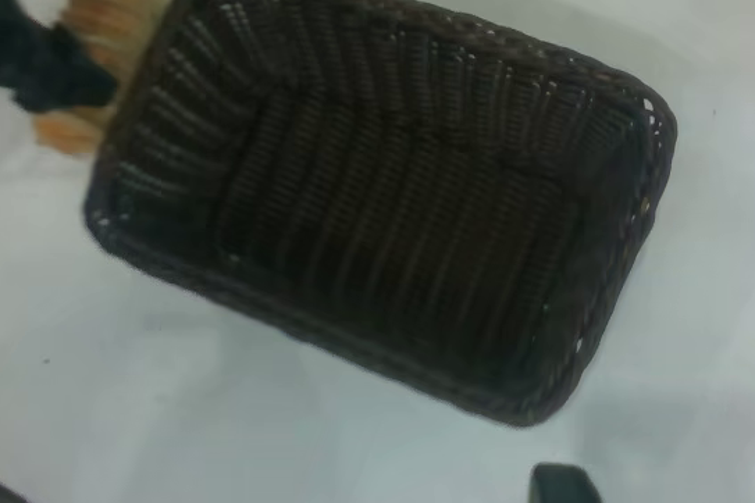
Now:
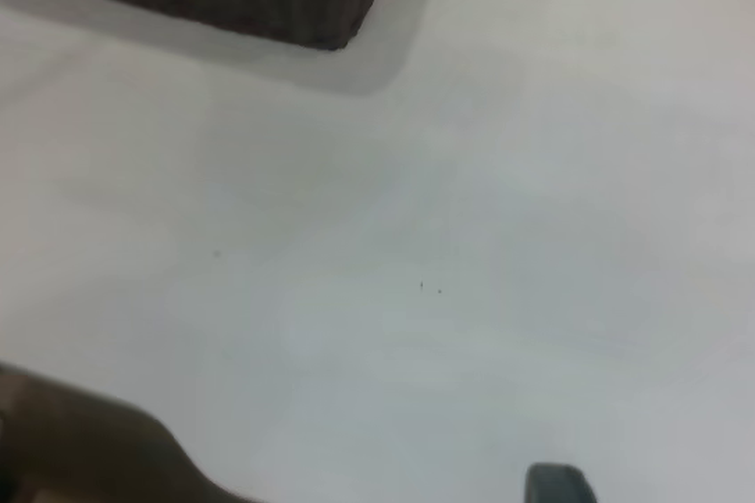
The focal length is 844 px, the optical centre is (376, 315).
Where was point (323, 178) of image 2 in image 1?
[490, 502]
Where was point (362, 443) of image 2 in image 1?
out of view
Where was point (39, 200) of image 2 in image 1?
[263, 488]
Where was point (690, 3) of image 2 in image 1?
out of view
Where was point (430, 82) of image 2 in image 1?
[598, 421]
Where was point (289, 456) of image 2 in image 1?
out of view
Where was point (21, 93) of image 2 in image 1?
[255, 389]
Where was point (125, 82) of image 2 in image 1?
[336, 389]
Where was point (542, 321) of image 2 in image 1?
out of view
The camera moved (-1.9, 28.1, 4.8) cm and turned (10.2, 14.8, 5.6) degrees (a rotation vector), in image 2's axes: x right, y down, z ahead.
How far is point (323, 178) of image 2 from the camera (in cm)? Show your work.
Match in image 1: (490, 502)
Lens distortion: small
Corrected for the turn = (490, 502) rotated by (-10.2, -14.8, -5.6) degrees = (297, 665)
Disparity in y = 665 - 178 = 487 px
Pixels from centre = 665 - 315 = 350 px
Depth = (focal length × move down - pixels from centre × move ahead) / disparity = (844 × 28.1 - 350 × 4.8) / 487 = (23716.4 - 1680) / 487 = 22036.4 / 487 = 45.2 cm
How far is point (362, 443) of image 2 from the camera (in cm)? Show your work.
Match in image 1: out of view, so can't triangulate
Depth by eye ≈ 41.1 cm
